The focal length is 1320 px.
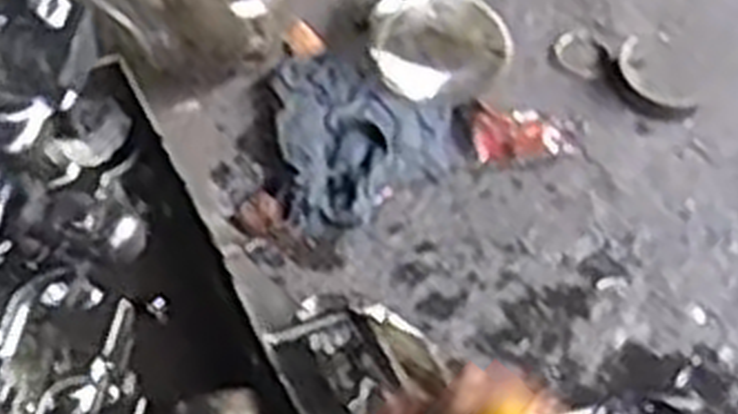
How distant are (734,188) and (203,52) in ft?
1.31

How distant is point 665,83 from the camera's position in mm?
1033

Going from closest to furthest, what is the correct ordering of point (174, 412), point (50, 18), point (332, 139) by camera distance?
1. point (50, 18)
2. point (174, 412)
3. point (332, 139)

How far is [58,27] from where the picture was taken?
0.48m

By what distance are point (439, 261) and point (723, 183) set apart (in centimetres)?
22.6

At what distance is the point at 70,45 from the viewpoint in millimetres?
483

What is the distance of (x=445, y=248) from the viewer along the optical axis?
3.072ft

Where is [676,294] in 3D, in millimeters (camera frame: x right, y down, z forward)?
(212, 61, 937)

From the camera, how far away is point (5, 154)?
453 mm

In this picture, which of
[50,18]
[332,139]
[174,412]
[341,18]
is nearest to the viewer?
[50,18]

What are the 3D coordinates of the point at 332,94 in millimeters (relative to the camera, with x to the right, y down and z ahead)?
(-28, -84, 992)

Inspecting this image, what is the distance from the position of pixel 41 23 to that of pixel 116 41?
453mm

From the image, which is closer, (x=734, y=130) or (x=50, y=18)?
(x=50, y=18)

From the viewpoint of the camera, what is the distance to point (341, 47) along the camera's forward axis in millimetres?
1042

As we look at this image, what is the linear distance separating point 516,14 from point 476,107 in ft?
0.38

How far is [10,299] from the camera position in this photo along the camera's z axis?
1.708ft

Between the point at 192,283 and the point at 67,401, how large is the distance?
248 mm

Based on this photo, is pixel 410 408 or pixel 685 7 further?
pixel 685 7

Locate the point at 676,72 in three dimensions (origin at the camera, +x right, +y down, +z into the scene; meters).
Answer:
(0.236, -0.104, 1.042)

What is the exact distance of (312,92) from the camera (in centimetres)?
98.3

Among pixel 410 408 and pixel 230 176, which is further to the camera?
pixel 230 176

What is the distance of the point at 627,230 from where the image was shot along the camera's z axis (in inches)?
37.77

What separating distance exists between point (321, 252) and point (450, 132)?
0.14 m
